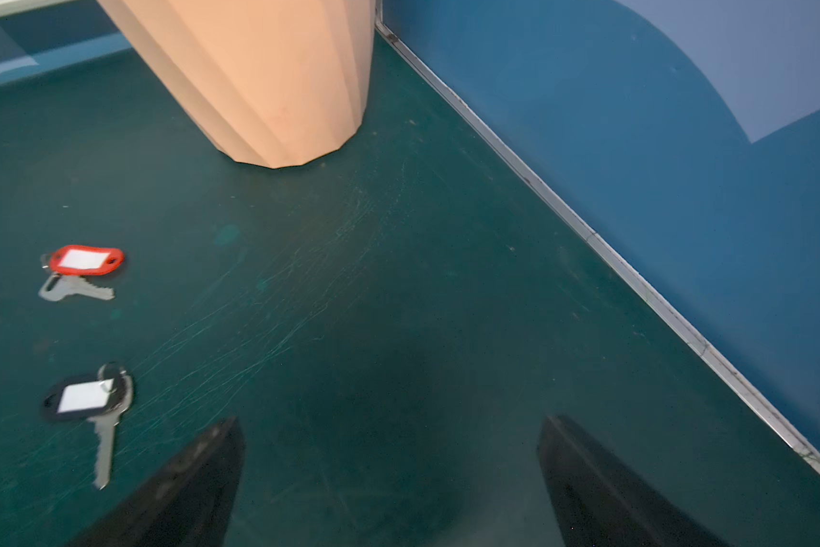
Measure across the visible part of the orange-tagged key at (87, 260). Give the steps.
True size ≈ 5.5 cm
Edge pixels: (49, 259), (122, 261)
Apparent size = √((122 − 49)² + (261 − 259)²) = 73 px
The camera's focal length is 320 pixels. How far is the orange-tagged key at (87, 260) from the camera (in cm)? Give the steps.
Distance = focal length × true size ÷ apparent size = 320 × 5.5 ÷ 73 = 24.1 cm
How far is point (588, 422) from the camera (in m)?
0.193
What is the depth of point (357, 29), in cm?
22.4
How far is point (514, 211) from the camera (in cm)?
27.2
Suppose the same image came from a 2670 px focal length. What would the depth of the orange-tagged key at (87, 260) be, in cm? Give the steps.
Distance = focal length × true size ÷ apparent size = 2670 × 5.5 ÷ 73 = 201.2 cm
